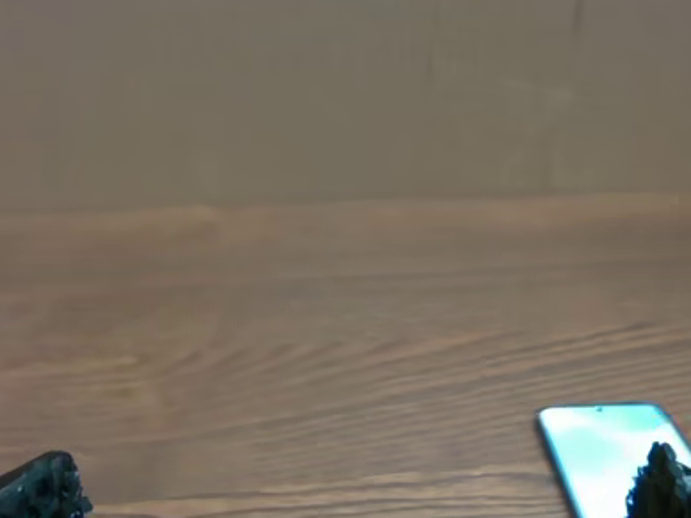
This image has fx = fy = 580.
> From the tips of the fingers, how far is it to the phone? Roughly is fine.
Roughly 267 mm
